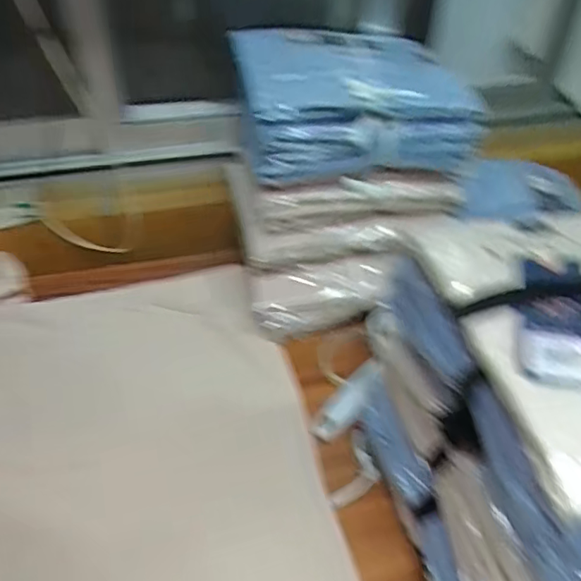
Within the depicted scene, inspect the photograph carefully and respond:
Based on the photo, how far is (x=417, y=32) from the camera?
82.1 centimetres

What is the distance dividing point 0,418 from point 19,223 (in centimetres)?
27.5

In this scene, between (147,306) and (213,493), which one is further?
(147,306)

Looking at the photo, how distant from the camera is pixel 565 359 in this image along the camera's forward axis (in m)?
0.314

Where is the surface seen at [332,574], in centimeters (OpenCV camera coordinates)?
(3.7, 25.2, 49.9)

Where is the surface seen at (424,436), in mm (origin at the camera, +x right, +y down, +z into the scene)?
(107, 117, 448)

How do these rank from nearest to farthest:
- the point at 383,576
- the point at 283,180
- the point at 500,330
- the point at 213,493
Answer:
the point at 500,330 → the point at 383,576 → the point at 213,493 → the point at 283,180

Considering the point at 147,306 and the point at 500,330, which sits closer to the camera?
the point at 500,330

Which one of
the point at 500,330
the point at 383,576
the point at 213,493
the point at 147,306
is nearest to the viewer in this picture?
the point at 500,330

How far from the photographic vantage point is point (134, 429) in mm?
604

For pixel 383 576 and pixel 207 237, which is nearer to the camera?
pixel 383 576

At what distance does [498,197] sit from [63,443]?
593 mm

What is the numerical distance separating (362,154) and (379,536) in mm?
401

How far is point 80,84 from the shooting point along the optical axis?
648mm

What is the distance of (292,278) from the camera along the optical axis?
2.217 feet

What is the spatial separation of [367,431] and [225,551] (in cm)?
18.3

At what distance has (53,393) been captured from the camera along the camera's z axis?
638 millimetres

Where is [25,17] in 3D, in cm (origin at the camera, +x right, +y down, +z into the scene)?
(-28.2, -29.0, 59.7)

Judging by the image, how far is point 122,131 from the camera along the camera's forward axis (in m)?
0.773

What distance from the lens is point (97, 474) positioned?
56.6cm

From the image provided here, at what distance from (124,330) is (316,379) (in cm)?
25.6

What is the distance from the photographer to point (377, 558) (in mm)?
508

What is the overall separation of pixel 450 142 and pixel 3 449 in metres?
0.598
